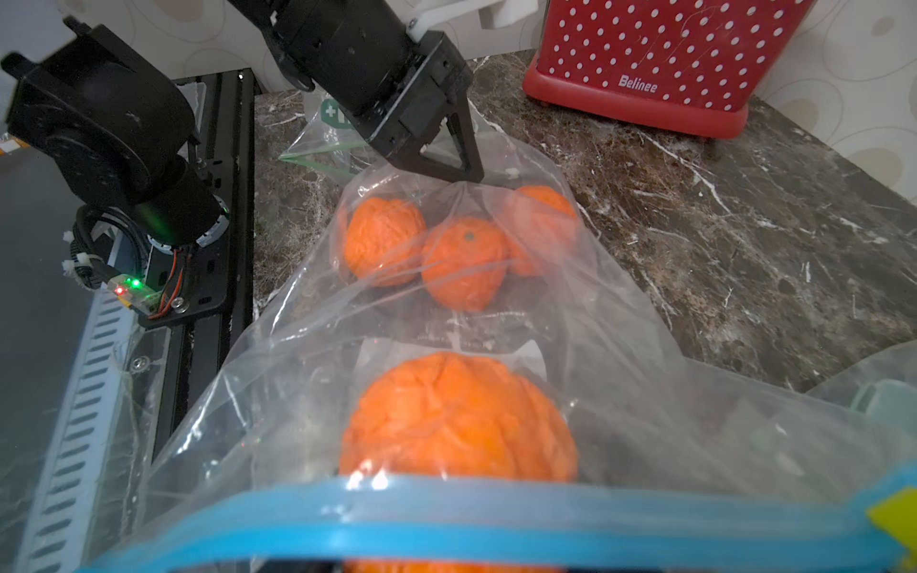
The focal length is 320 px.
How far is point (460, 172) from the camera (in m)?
0.249
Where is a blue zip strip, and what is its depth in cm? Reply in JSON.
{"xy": [339, 526], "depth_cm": 8.4}
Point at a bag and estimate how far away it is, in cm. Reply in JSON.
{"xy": [329, 148], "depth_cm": 29.0}
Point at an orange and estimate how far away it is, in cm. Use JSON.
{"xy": [387, 225], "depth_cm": 25.1}
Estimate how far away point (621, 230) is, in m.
0.337
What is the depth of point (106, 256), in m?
0.314
